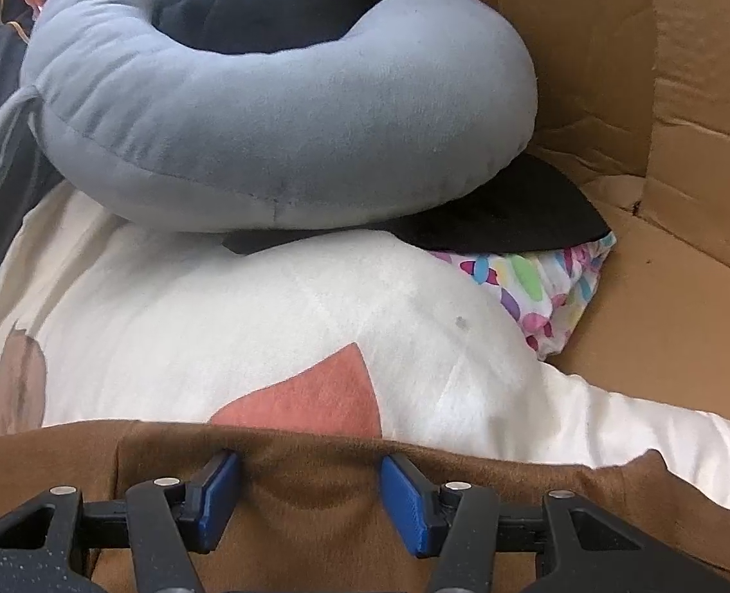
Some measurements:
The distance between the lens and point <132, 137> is 6.7 inches.
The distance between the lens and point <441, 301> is 7.3 inches.
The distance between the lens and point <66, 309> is 8.3 inches.
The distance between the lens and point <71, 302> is 8.4 inches.
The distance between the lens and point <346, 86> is 7.3 inches.
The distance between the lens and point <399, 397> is 6.5 inches.
